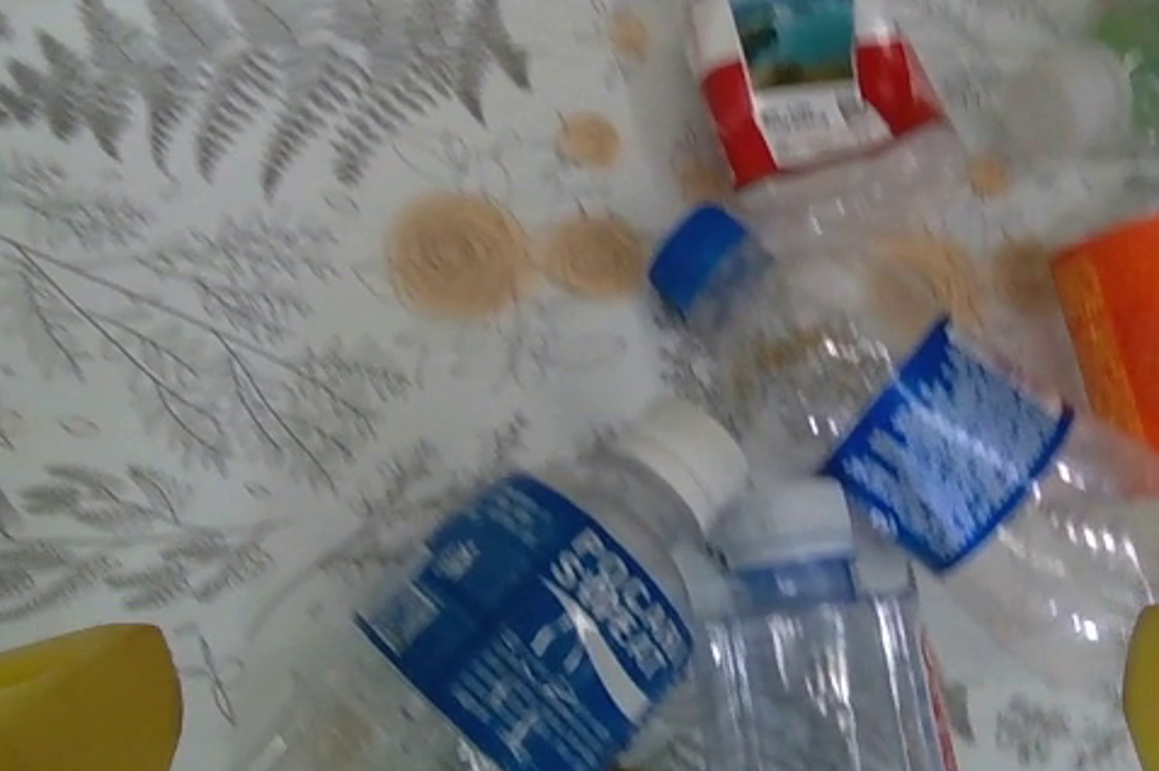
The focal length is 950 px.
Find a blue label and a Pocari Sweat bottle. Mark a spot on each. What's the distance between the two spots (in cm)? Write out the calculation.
Blue label: pixel (949, 449), depth: about 22.2 cm
Pocari Sweat bottle: pixel (459, 738), depth: about 17.6 cm
Gap in the image plane: about 11.8 cm
Depth gap = 22.2 - 17.6 = 4.6 cm
Total distance = sqrt(gap in the image plane^2 + depth gap^2) = sqrt(11.8^2 + 4.6^2) = 12.7 cm
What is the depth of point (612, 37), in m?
0.313
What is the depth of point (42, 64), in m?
0.270
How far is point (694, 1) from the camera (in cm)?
28.1
